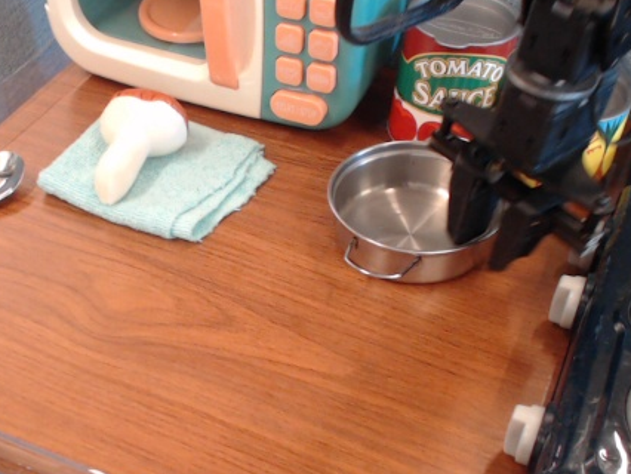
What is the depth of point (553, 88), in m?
0.39
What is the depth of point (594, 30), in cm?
36.8
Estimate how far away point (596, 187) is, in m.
0.42
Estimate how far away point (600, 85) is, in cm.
40.8
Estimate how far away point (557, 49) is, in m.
0.38
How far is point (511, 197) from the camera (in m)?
0.45
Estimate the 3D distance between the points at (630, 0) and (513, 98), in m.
0.07
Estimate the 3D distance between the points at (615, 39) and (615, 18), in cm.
1.4
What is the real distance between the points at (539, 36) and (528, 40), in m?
0.006
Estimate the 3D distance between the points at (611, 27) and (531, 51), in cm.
3.7
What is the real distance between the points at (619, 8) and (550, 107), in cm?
5.4
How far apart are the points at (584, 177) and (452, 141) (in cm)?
7.1
